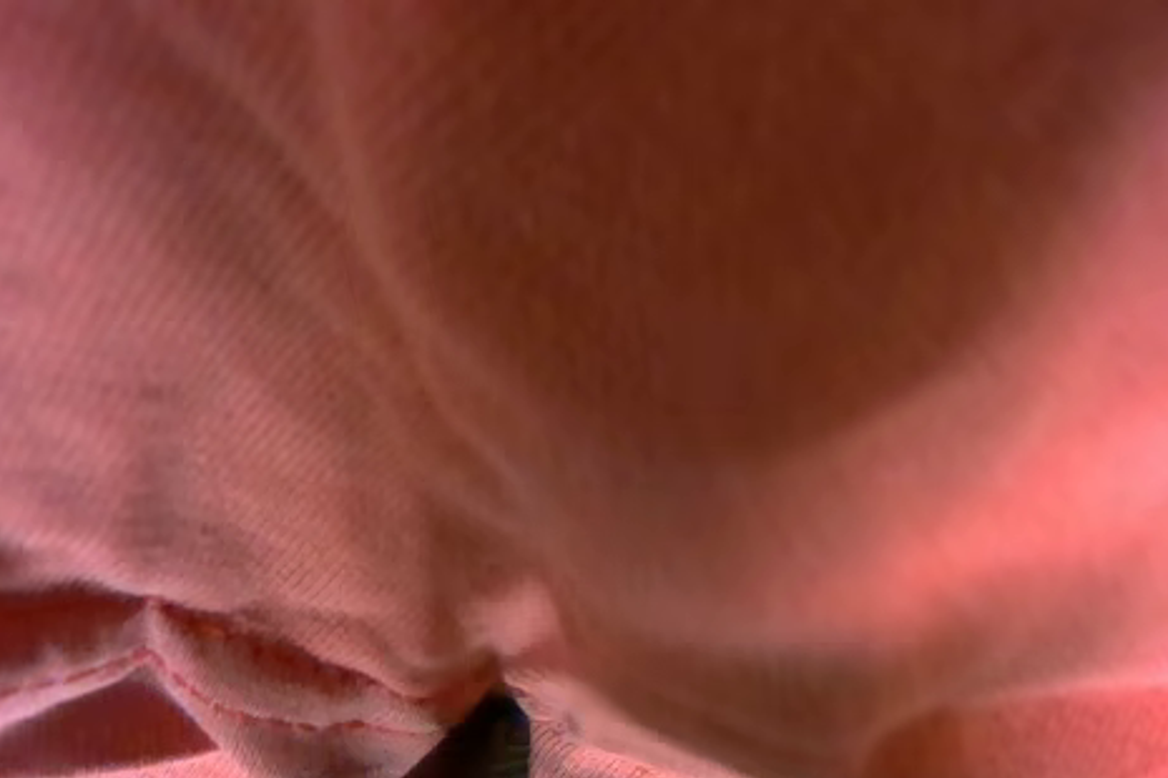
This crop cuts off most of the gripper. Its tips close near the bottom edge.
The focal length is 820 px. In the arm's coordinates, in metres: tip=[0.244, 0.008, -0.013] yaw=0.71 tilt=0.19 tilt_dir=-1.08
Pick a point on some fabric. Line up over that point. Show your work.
Fabric: pixel (802, 380)
Spot straight below the gripper: (661, 742)
Error right in the image ~ 0.011 m
Error up in the image ~ 0.050 m
Image right, in the arm's axes = (cos(yaw), sin(yaw)) = (cos(0.71), sin(0.71)) = (0.758, 0.652)
Image up, in the arm's axes = (-sin(yaw), cos(yaw)) = (-0.652, 0.758)
Move = error right * image right + error up * image up = 0.011 * (0.758, 0.652) + 0.050 * (-0.652, 0.758) = (-0.024, 0.045) m
Target = tip + move = (0.244, 0.008) + (-0.024, 0.045) = (0.220, 0.053) m
Distance to move = sqrt((-0.024)**2 + 0.045**2) = 0.051 m
Lined up before moving (within 0.02 m)? 0.051 >= 0.02, so no
